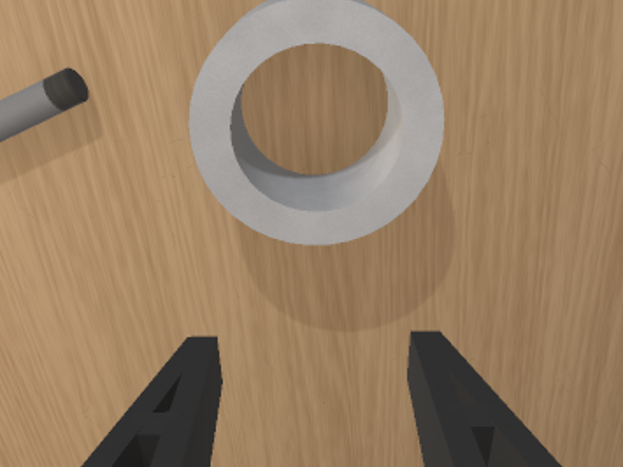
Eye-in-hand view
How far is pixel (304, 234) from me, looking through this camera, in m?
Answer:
0.265
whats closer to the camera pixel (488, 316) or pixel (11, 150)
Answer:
pixel (11, 150)
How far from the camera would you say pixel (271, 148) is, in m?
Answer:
0.295
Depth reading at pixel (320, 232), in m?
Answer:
0.264
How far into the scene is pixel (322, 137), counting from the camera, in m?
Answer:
0.293
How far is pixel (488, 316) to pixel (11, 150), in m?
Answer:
0.292
